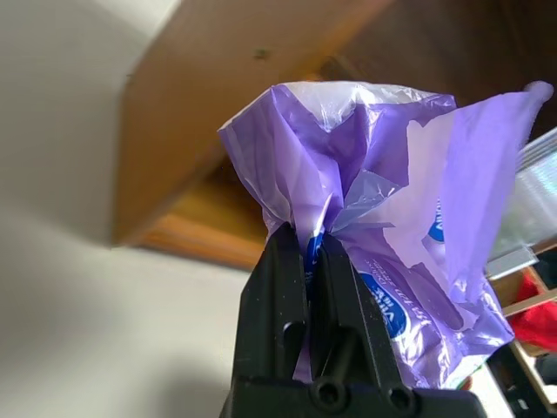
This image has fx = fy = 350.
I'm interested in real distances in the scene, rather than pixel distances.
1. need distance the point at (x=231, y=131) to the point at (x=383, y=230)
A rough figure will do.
roughly 58 millimeters
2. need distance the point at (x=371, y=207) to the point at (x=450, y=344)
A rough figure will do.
roughly 53 millimeters
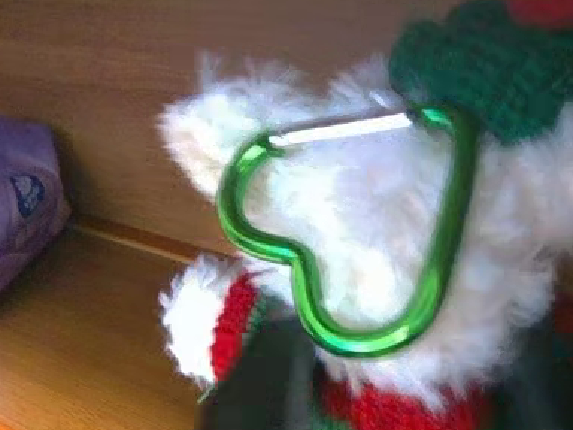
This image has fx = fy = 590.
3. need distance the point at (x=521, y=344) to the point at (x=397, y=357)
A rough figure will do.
roughly 17 millimeters
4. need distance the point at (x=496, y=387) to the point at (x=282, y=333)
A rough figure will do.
roughly 32 millimeters
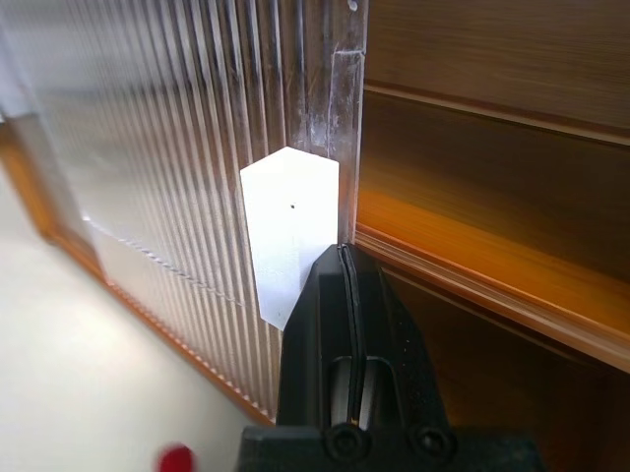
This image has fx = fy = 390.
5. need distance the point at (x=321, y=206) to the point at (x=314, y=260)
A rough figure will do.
roughly 15 millimeters
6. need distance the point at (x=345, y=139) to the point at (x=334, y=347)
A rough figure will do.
roughly 52 millimeters
